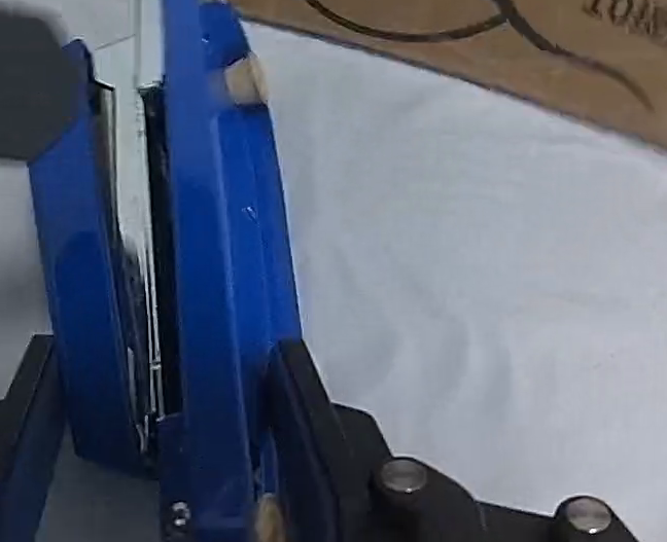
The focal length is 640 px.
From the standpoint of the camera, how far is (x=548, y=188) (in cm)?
20.2

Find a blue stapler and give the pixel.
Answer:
[177,257]

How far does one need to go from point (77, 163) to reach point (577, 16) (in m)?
0.166

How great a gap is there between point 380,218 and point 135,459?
0.343 feet

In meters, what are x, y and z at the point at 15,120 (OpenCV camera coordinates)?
(-0.044, -0.021, 0.079)

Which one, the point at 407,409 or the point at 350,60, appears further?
the point at 350,60

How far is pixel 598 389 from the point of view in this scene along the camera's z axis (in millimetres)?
165

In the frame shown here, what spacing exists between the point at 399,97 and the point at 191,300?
5.35 inches

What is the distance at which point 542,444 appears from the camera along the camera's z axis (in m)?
0.155

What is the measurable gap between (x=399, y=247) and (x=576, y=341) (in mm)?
60

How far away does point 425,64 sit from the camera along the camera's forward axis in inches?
8.69

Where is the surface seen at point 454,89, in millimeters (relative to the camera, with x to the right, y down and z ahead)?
(46, -63, 221)

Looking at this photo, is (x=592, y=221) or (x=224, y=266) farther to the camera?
(x=592, y=221)

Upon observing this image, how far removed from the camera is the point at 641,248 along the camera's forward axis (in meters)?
0.193

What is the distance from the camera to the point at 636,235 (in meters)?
0.196

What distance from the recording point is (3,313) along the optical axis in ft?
0.495

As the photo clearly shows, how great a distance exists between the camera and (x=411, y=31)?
0.691ft

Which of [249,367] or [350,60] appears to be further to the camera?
[350,60]
